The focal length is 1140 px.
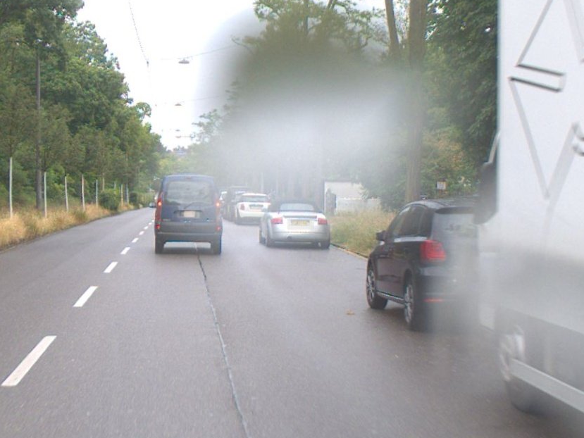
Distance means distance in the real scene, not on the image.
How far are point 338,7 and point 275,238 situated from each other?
21.6 m

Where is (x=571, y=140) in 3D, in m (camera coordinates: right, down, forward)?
(1.58, -0.43, 6.62)

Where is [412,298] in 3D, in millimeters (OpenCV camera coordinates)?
(1322, 836, 12822)

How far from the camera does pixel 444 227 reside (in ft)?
42.0

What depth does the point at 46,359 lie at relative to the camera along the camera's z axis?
32.8 feet

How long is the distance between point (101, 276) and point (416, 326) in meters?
7.89

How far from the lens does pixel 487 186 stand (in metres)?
8.90

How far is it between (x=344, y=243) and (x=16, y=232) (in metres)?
9.33

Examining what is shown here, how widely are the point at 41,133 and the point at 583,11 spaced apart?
1573 inches

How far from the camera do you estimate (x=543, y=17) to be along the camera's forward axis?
712 cm

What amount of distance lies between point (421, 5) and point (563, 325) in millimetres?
21643

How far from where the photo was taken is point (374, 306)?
1546 centimetres

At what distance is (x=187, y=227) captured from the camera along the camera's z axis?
26218 millimetres

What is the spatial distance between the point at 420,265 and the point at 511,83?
530 cm

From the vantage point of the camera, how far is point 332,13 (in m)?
46.8

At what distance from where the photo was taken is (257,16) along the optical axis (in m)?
57.9

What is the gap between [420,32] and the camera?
2794 cm

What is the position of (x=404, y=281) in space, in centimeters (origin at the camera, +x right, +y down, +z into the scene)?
(123, 66, 1279)
